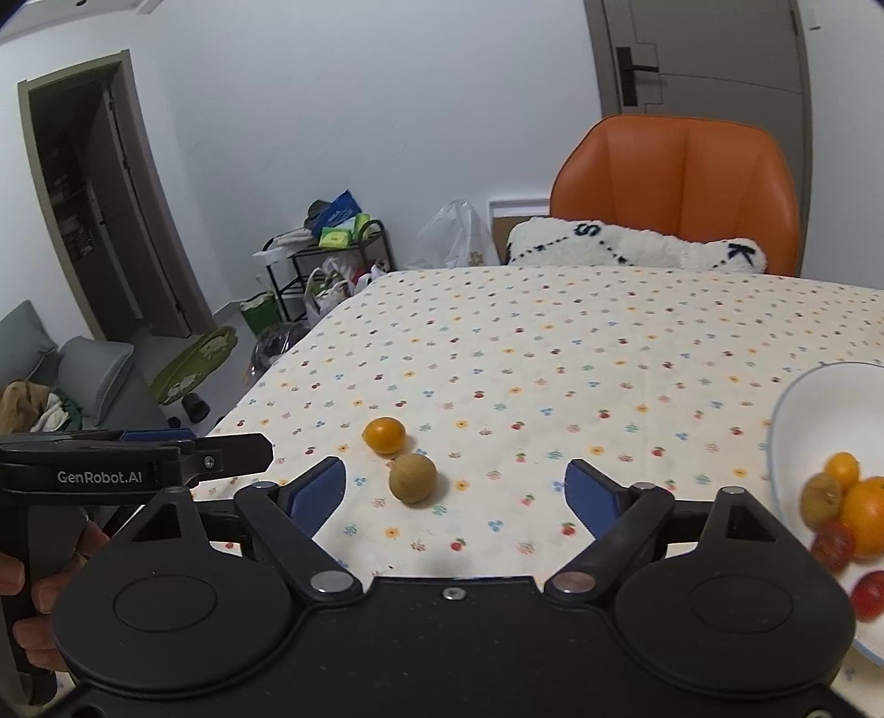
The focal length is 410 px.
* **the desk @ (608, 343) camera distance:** 309 mm.
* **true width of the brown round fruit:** 27 mm.
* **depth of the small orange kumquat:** 247 mm.
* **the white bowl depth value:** 169 mm.
